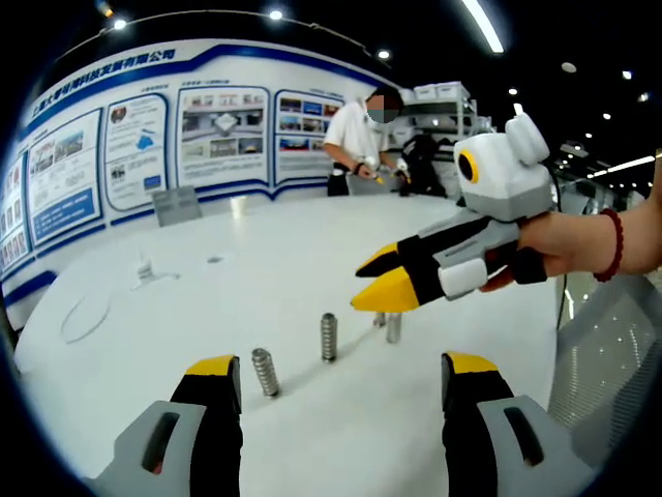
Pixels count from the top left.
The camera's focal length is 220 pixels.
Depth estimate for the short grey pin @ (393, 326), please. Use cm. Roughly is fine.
25 centimeters.
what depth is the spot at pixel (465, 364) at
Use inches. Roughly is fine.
3 inches.
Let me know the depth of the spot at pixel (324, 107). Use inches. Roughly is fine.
88 inches.
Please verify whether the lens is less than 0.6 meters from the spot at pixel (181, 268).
Yes.
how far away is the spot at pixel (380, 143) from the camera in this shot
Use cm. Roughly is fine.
147 centimeters.
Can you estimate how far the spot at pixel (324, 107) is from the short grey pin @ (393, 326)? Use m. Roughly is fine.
2.72 meters.
